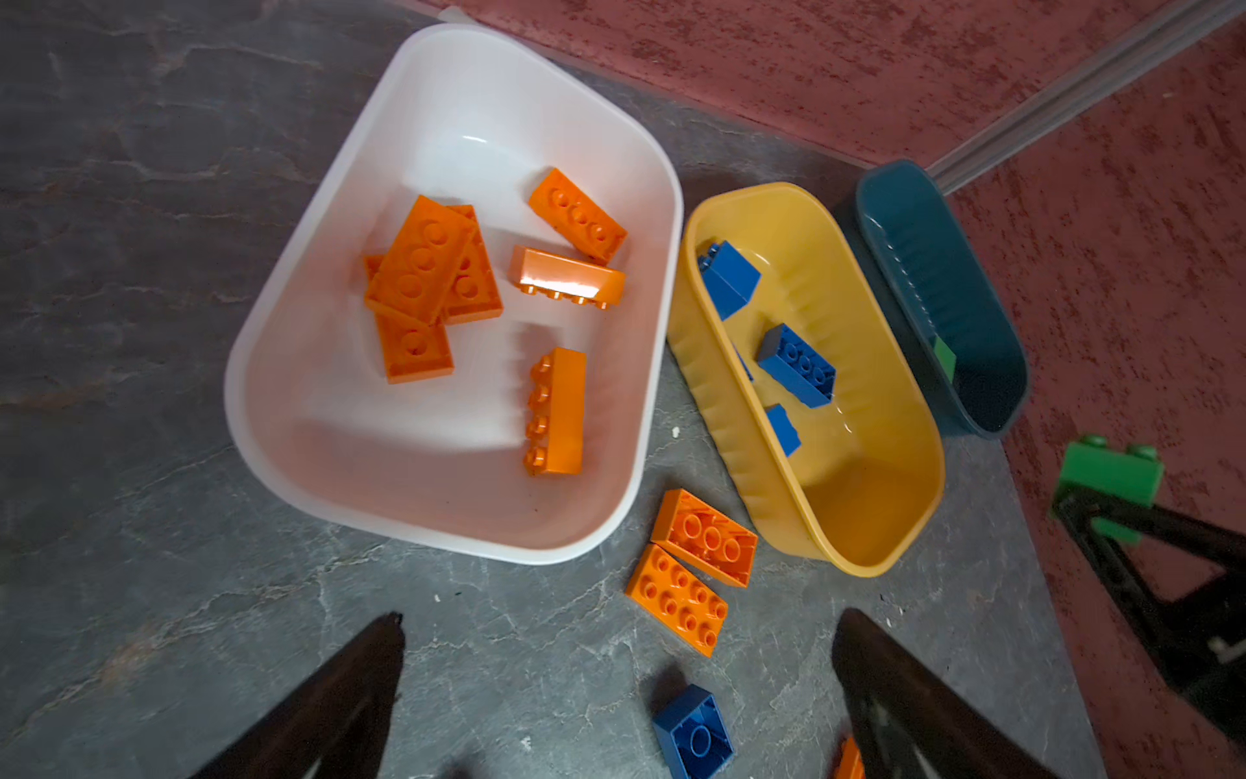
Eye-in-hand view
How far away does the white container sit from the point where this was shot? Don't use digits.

nine inches

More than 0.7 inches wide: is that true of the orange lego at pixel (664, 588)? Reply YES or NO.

YES

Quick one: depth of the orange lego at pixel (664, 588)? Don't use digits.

ten inches

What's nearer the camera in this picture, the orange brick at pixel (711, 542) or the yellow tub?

the orange brick

